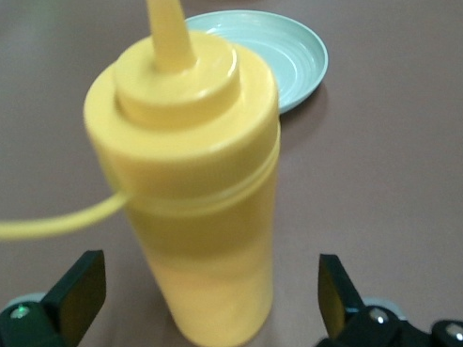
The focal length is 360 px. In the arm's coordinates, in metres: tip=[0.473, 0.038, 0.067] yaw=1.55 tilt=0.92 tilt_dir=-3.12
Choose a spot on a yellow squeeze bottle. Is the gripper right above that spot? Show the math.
Yellow squeeze bottle: at (186, 184)
Going straight down, the gripper lands at: (214, 261)
Error right in the image ≈ 0.000 m
Error up in the image ≈ -0.016 m, ignoring height (the point only appears above the landing spot because of the viewpoint)
Image right, in the arm's axes = (cos(yaw), sin(yaw)) = (cos(1.55), sin(1.55)) = (0.021, 1.000)
Image up, in the arm's axes = (-sin(yaw), cos(yaw)) = (-1.000, 0.021)
Move = error right × image right + error up × image up = 0.000 × (0.021, 1.000) + (-0.016) × (-1.000, 0.021) = (0.016, 0.000) m
Target = tip + move = (0.473, 0.038) + (0.016, 0.000) = (0.489, 0.038) m
Distance to move = √(0.016² + 0.000²) = 0.016 m
Lined up (within 0.02 m)? 0.016 < 0.02, so yes
